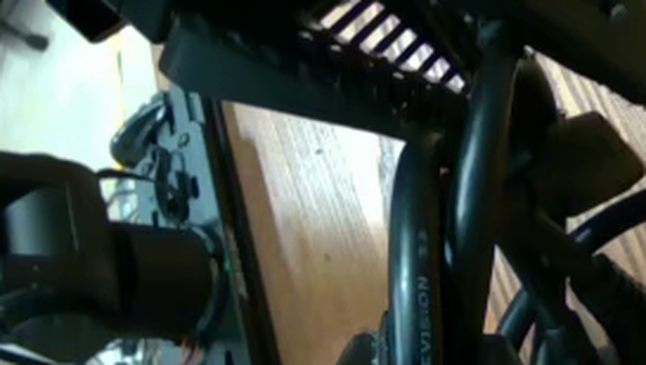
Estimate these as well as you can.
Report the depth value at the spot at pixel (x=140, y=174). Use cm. 51.3
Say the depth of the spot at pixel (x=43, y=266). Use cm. 36.2
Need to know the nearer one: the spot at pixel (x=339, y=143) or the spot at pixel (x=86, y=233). spot at pixel (x=86, y=233)
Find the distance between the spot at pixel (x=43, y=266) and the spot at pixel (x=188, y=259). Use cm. 9.2
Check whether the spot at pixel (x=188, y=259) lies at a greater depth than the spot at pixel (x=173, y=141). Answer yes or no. no
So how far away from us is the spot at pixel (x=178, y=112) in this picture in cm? 51.8
